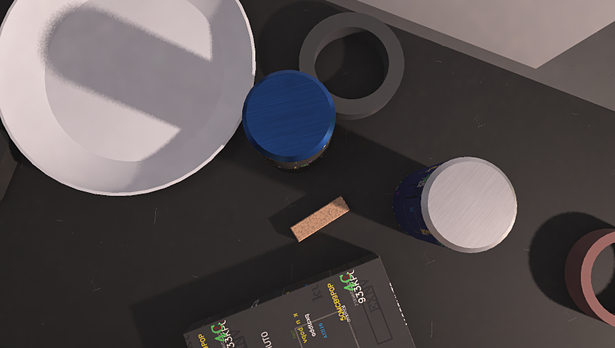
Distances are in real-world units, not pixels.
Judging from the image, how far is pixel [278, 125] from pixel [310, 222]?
12.7 cm
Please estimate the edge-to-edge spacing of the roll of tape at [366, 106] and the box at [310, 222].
8.1 cm
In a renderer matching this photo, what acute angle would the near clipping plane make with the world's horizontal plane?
5°
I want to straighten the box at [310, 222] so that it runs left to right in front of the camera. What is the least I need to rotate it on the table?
32°
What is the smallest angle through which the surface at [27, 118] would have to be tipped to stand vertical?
56°
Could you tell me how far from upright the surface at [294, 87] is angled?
90°
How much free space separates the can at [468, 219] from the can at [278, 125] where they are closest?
8.2 cm
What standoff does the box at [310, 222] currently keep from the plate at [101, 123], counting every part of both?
10.3 cm
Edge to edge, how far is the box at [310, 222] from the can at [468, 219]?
4.5 cm
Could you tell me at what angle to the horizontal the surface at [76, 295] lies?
0°
